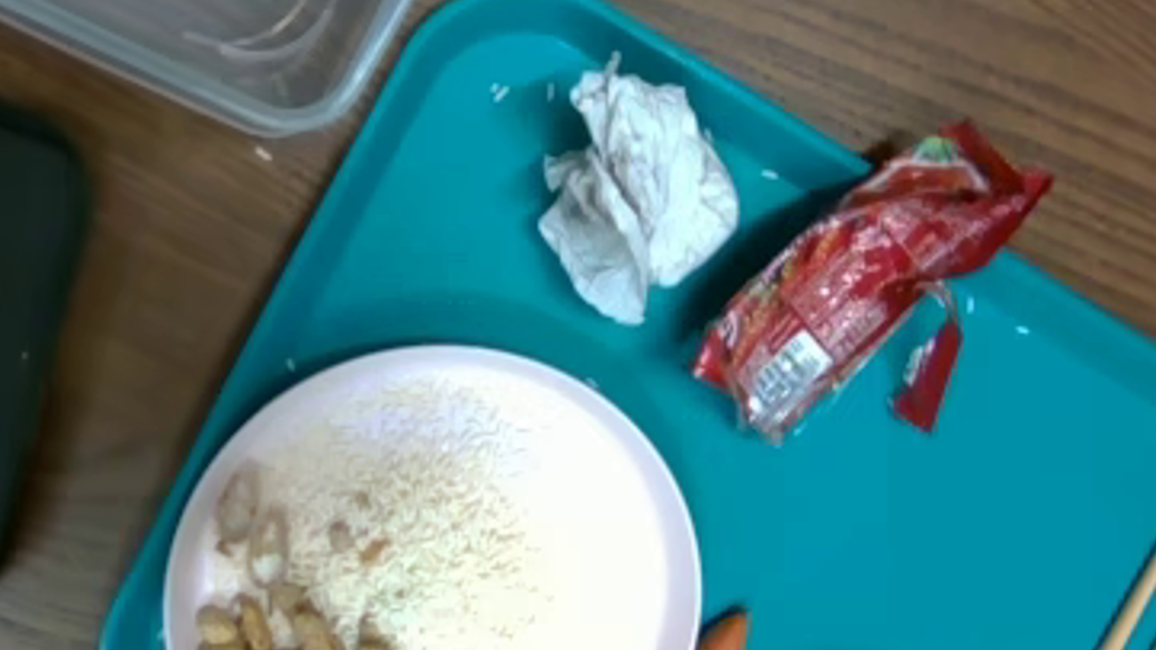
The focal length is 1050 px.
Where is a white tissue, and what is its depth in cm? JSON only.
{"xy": [645, 216], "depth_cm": 32.7}
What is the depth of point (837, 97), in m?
0.37
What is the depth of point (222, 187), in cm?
34.7
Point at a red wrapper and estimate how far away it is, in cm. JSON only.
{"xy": [920, 225], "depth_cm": 35.3}
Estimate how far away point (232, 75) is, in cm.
33.9
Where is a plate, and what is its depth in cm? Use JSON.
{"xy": [552, 446], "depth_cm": 36.6}
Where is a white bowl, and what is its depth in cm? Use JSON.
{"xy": [616, 491], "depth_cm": 37.0}
